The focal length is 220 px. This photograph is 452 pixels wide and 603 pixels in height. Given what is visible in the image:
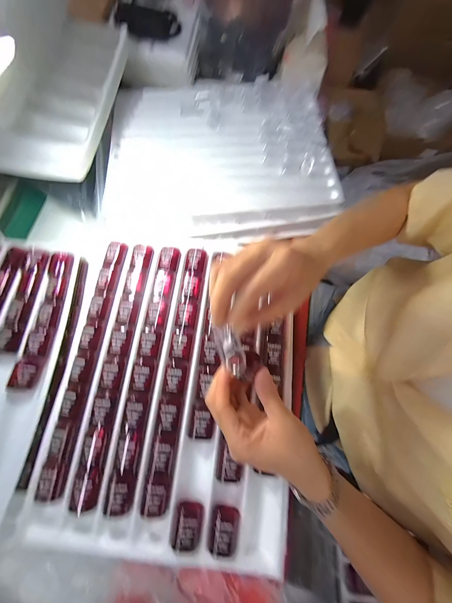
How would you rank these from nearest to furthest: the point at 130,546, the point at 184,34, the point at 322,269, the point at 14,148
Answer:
the point at 322,269 → the point at 130,546 → the point at 14,148 → the point at 184,34

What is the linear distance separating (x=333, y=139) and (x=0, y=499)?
139.7cm

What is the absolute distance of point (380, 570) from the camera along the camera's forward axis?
20.8 cm

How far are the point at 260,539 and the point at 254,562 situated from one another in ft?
0.073

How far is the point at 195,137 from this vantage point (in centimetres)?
41.0

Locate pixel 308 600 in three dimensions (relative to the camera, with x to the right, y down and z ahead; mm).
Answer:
(108, 389, 289)

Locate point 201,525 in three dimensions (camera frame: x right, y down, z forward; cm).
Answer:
(-2.8, 25.5, 25.2)

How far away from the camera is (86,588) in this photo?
0.257 meters

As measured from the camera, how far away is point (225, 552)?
0.793 ft

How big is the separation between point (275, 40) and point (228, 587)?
2.937 feet

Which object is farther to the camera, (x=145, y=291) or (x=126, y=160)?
(x=126, y=160)

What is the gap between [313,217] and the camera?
0.391 metres

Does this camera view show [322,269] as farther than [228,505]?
No

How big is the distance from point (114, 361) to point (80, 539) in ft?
0.641

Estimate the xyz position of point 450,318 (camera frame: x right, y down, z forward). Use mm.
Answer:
(188, 14, 185)

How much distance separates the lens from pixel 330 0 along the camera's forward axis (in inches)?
51.11

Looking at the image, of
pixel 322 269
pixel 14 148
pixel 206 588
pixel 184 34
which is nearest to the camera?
pixel 322 269

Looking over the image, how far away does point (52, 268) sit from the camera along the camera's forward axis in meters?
0.362

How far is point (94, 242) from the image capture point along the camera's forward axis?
15.78 inches

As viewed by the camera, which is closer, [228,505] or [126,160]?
[228,505]

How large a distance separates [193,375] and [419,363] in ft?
0.772

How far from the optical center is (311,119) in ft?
1.359

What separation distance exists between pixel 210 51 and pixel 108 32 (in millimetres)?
189
